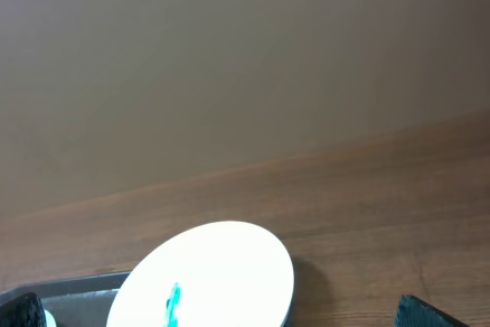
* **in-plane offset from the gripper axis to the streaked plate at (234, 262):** Right by 0.5 inches / down by 6.5 inches
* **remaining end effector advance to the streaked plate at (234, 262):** 9.2 inches
